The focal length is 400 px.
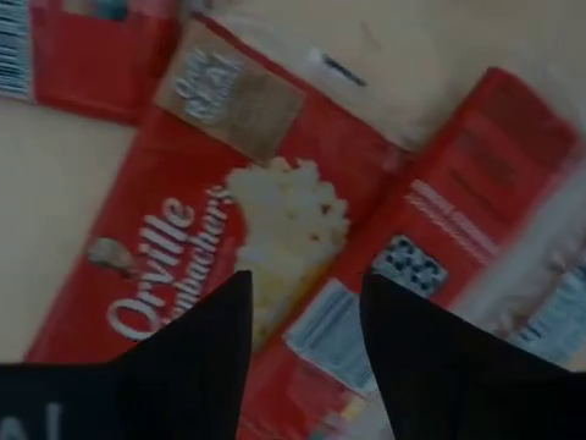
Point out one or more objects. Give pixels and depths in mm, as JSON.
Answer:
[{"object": "barcode strip", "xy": [332, 335], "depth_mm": 156}]

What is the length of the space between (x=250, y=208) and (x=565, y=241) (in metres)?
0.132

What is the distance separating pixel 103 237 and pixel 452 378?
0.125 meters

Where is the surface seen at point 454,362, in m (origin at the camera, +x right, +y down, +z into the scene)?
(0.025, 0.022, 0.063)

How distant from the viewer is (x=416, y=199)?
0.152 metres

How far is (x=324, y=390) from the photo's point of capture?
16.1 cm

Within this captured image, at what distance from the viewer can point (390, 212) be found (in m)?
0.152

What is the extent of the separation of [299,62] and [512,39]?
0.082 meters

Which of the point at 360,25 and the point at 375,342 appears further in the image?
the point at 360,25

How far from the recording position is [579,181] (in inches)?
6.43

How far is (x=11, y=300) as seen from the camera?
0.150m

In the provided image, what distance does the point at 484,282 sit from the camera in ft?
0.539

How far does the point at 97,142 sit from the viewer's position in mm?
144

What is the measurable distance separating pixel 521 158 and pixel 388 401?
11.5 cm

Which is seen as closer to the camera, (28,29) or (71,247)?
(28,29)

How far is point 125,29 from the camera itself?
5.22 inches

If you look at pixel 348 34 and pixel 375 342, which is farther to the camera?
pixel 348 34

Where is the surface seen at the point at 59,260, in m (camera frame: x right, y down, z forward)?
(-0.091, 0.016, 0.149)
